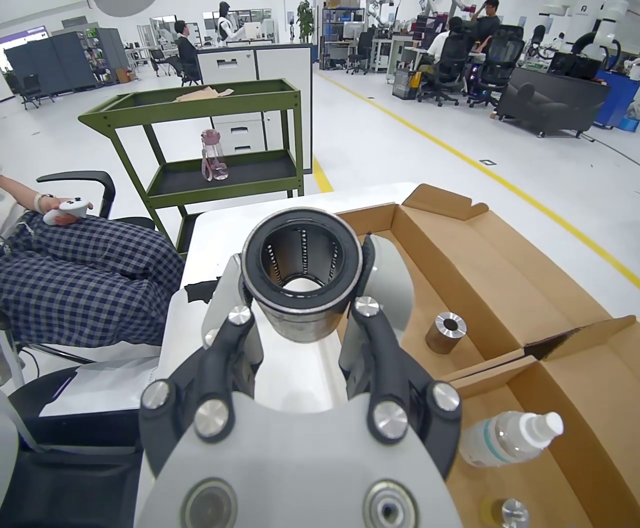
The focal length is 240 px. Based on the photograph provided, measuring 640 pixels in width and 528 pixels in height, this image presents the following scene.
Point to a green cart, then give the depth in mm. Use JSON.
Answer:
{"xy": [230, 190], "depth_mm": 968}

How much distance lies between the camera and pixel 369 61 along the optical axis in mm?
5175

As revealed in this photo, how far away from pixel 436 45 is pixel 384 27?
2.060 meters

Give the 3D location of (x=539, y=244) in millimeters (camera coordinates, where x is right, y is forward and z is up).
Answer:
(1343, 1323, 60)

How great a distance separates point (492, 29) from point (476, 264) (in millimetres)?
5150

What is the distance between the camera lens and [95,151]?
244.4 cm

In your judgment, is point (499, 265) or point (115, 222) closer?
point (499, 265)

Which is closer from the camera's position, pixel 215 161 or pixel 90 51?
pixel 215 161

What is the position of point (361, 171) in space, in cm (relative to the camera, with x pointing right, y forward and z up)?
(41.3, 202.3, 70.8)

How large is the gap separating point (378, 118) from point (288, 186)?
2747 mm

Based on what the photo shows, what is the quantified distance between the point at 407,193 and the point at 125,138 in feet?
11.436

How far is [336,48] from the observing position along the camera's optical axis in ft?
16.883

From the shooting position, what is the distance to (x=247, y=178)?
1.083 m

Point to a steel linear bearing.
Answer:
(301, 272)

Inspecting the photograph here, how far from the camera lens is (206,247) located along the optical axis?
520 mm

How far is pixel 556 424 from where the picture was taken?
0.502 feet

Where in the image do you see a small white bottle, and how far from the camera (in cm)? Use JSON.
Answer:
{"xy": [507, 437], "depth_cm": 18.1}

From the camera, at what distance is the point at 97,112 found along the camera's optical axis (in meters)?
0.667

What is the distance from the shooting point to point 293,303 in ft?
0.323

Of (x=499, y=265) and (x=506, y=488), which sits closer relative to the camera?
(x=506, y=488)

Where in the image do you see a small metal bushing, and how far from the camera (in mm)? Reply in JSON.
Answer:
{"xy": [445, 332], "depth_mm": 299}
